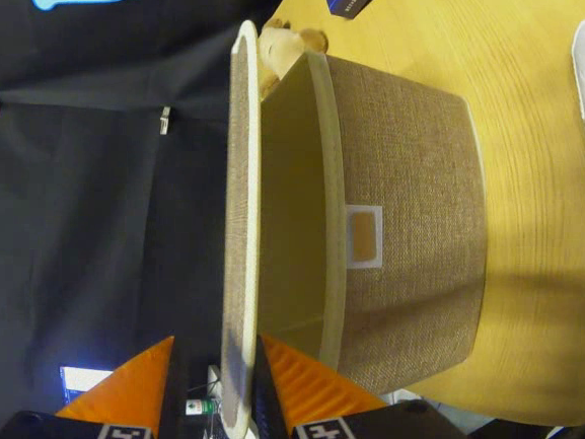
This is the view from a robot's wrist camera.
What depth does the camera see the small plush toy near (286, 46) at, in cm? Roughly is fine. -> 51 centimetres
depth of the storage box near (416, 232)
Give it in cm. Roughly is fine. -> 22 centimetres
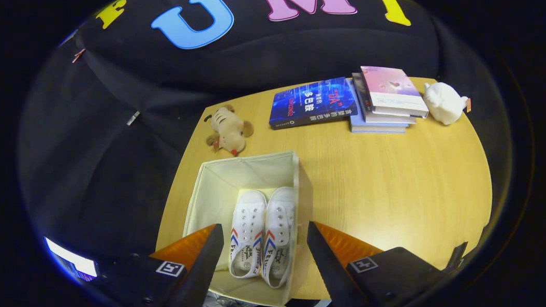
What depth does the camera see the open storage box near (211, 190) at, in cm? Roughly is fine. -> 33 centimetres
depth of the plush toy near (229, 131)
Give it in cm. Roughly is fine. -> 54 centimetres
